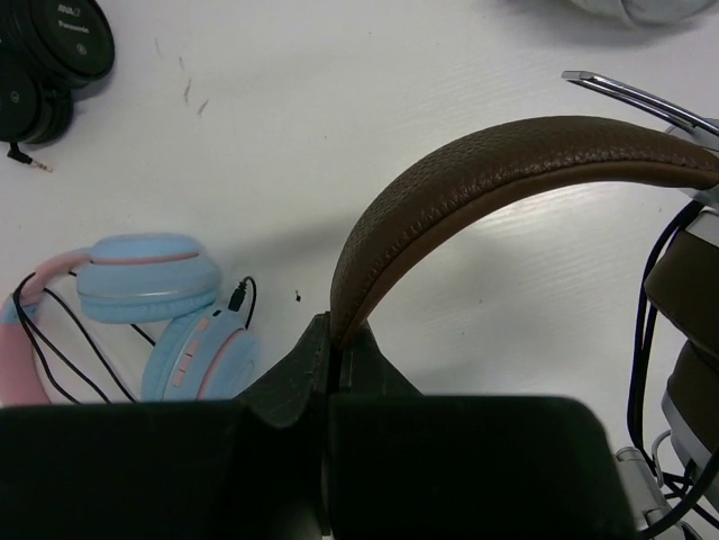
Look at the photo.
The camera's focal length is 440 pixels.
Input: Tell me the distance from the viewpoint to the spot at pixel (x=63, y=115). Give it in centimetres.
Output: 32.0 centimetres.
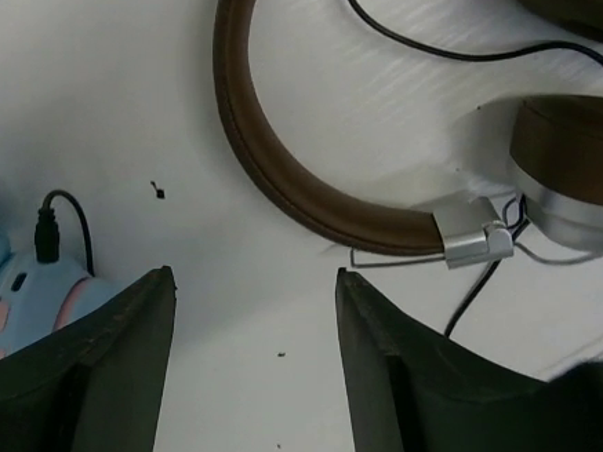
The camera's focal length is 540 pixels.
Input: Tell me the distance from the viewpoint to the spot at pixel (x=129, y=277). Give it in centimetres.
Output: 24.7 centimetres.
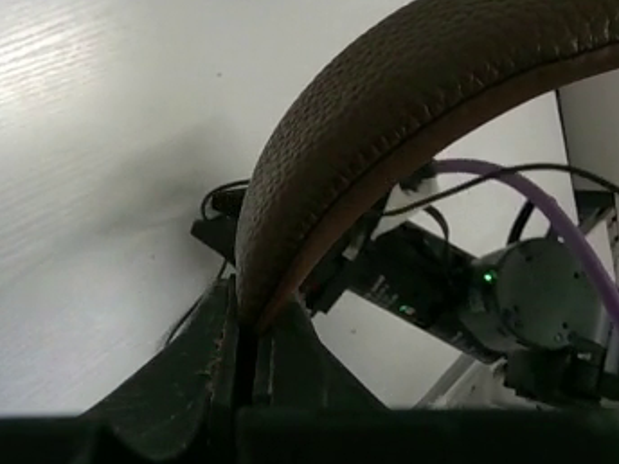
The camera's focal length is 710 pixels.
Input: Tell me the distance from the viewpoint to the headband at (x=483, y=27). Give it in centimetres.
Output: 10.1 centimetres.
